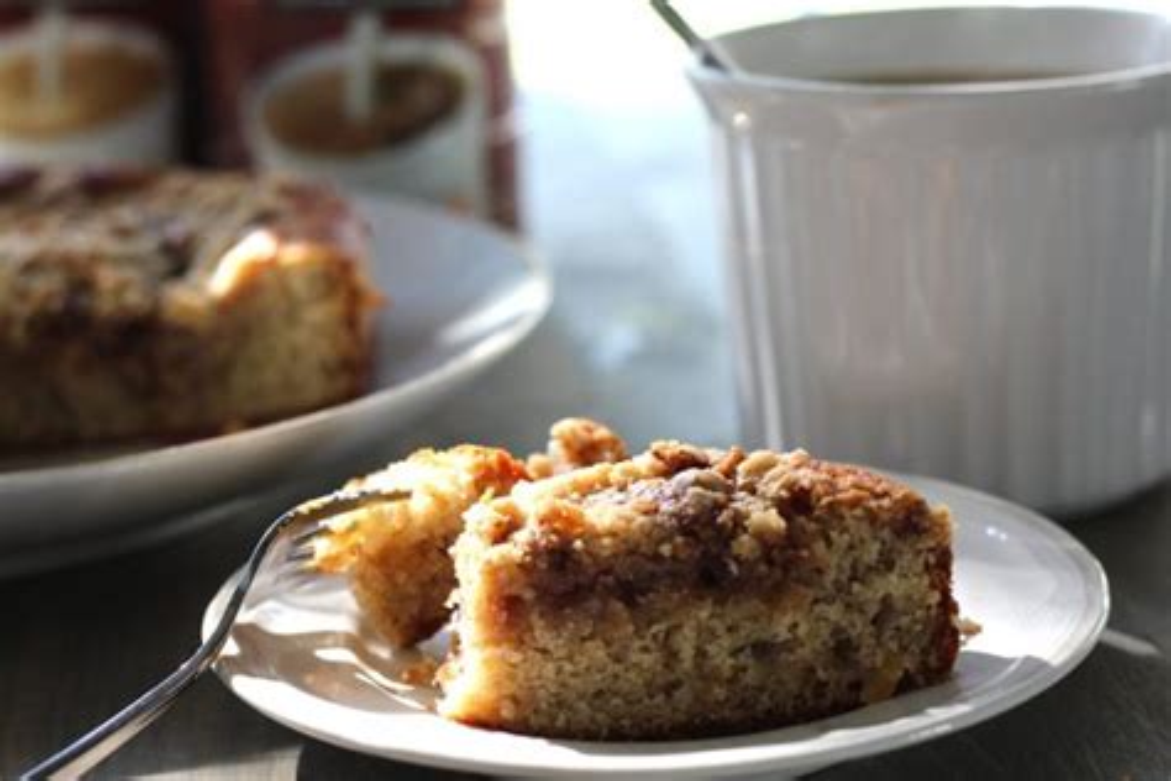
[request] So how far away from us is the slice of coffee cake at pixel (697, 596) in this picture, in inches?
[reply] 22.0
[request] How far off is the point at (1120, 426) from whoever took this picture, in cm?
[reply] 70.5
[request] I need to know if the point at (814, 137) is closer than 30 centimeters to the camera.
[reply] nope
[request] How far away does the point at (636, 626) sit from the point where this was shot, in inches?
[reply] 22.0
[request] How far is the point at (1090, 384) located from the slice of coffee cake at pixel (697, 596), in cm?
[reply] 17.1
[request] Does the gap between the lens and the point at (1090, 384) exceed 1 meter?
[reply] nope
